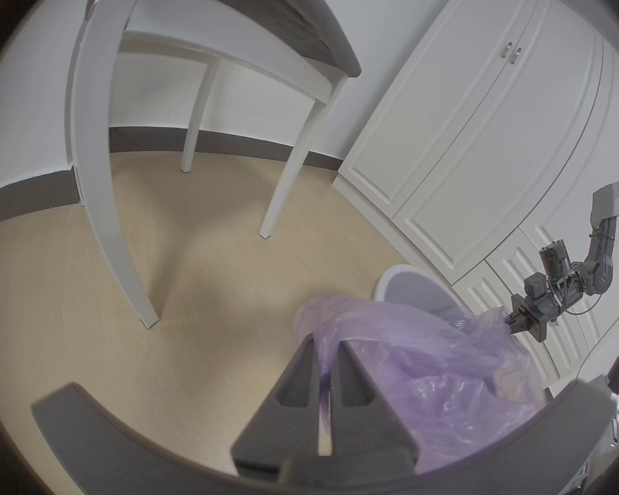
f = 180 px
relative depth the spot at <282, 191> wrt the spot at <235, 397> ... 18 centimetres
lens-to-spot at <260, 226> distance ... 51 centimetres
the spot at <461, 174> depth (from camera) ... 54 centimetres
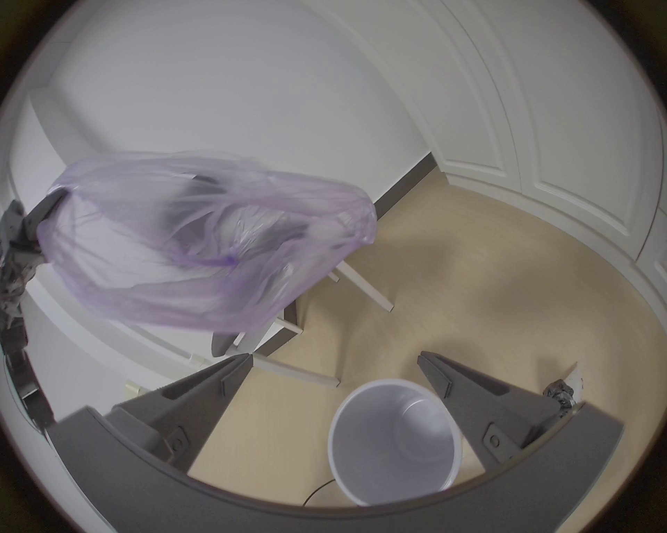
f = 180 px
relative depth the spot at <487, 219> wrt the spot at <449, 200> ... -17 centimetres
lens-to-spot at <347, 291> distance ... 83 centimetres
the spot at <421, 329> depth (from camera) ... 50 centimetres
